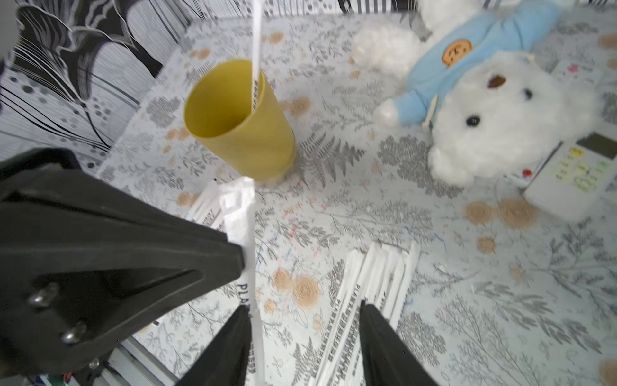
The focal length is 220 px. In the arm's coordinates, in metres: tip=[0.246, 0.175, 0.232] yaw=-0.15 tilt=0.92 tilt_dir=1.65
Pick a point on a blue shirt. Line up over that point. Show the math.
Blue shirt: pixel (432, 76)
Where the gripper would land: (352, 304)
Gap right in the image: about 0.131 m
Gap up in the image: about 0.256 m
Image right, in the arm's axes = (cos(yaw), sin(yaw)) = (cos(-0.15), sin(-0.15)) = (0.989, -0.149)
Image up, in the arm's axes = (-sin(yaw), cos(yaw)) = (0.149, 0.989)
Move = gap right * image right + gap up * image up = 0.131 * (0.989, -0.149) + 0.256 * (0.149, 0.989) = (0.168, 0.234) m
Goal = tip + move = (0.246, 0.175) + (0.168, 0.234) = (0.414, 0.409) m
Distance to move = sqrt(0.168^2 + 0.234^2) = 0.288 m
Lined up before moving (within 0.02 m)? 0.288 >= 0.02, so no
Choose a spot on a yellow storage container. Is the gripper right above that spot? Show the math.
Yellow storage container: pixel (240, 134)
Where the gripper would land: (352, 304)
Gap right in the image: about -0.100 m
Gap up in the image: about 0.165 m
Image right, in the arm's axes = (cos(yaw), sin(yaw)) = (cos(-0.15), sin(-0.15)) = (0.989, -0.149)
Image up, in the arm's axes = (-sin(yaw), cos(yaw)) = (0.149, 0.989)
Move = gap right * image right + gap up * image up = -0.100 * (0.989, -0.149) + 0.165 * (0.149, 0.989) = (-0.074, 0.178) m
Goal = tip + move = (0.246, 0.175) + (-0.074, 0.178) = (0.172, 0.353) m
Distance to move = sqrt((-0.074)^2 + 0.178^2) = 0.193 m
Lined up (within 0.02 m)? 0.193 >= 0.02, so no
